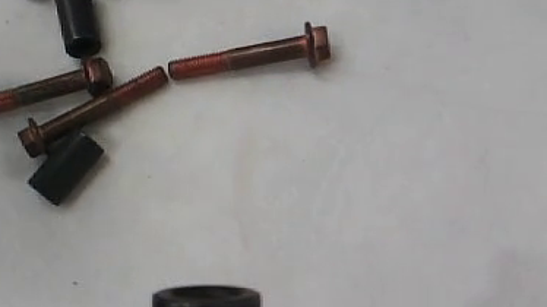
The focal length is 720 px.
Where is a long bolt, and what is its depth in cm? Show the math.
Position in the image: (37, 139)
Edges: (22, 144), (160, 67)
Size in the image = √((160 - 22)² + (144 - 67)²) = 158 px
True size ≈ 6.9 cm
Depth = focal length · true size / size in the image = 720 · 6.9 / 158 = 31.4 cm
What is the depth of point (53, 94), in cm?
32.7
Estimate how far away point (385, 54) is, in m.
0.307
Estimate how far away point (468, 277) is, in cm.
27.9
